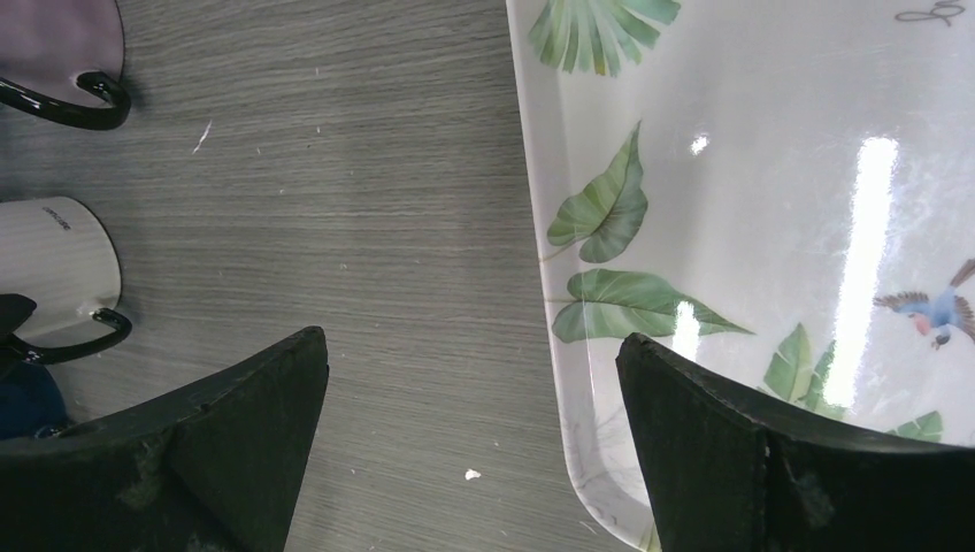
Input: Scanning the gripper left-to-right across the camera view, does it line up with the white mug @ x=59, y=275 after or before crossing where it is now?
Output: before
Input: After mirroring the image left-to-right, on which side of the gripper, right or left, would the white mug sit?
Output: right
